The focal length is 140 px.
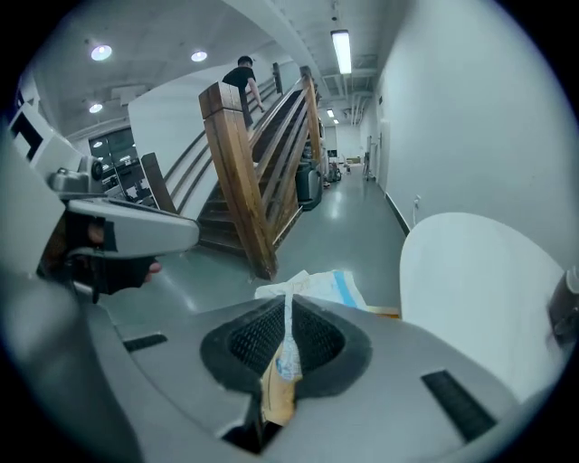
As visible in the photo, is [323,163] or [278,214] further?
[323,163]

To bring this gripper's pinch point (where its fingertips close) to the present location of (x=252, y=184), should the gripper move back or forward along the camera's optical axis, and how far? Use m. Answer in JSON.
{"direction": "forward", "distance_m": 0.628}

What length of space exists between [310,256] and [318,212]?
0.918 meters

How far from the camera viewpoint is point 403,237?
119.5 cm

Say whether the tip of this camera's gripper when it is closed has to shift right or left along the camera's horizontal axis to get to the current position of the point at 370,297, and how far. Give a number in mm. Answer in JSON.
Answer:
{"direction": "right", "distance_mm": 558}

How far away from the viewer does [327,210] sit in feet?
6.426

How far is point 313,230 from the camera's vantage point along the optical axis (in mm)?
1578

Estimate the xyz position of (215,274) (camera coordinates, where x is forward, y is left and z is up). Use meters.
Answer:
(1.203, 0.716, -0.436)

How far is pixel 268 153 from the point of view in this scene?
3.091 feet

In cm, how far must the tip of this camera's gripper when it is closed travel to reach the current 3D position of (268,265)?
90.1

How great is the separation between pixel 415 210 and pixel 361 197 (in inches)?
48.96

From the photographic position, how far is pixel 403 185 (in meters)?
1.295

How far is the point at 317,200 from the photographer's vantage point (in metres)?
2.113

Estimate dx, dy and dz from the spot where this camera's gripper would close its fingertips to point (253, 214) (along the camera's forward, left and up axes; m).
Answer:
(0.668, 0.199, 0.140)

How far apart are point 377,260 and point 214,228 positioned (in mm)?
1859

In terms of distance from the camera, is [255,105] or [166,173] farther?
[255,105]

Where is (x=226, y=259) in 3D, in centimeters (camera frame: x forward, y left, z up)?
(137.5, 67.3, -31.5)

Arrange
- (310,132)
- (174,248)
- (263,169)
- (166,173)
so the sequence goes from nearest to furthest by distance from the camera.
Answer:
(174,248)
(263,169)
(166,173)
(310,132)

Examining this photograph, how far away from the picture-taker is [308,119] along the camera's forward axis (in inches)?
74.41

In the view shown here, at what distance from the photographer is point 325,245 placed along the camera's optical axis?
4.338 feet

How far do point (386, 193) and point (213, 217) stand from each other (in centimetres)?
270.7

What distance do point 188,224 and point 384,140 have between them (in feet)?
9.983

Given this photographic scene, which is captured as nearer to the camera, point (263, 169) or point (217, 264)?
point (263, 169)

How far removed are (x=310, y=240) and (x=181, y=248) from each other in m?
1.363

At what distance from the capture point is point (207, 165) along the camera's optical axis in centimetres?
182.6

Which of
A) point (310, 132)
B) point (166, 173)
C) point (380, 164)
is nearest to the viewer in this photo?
point (166, 173)

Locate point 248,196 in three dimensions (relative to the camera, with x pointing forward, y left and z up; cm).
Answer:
(71.3, 22.2, 18.0)
